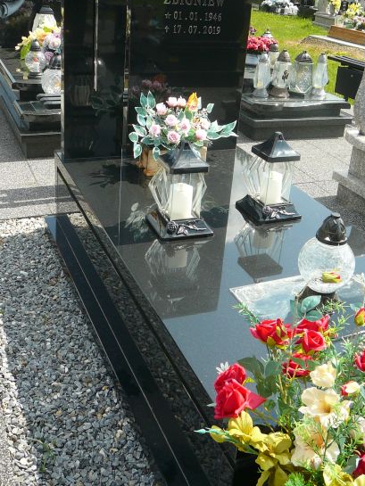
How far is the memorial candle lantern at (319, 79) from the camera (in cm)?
456.2
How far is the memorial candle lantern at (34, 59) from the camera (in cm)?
377.0
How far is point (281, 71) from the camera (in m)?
4.35
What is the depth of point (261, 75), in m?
4.35
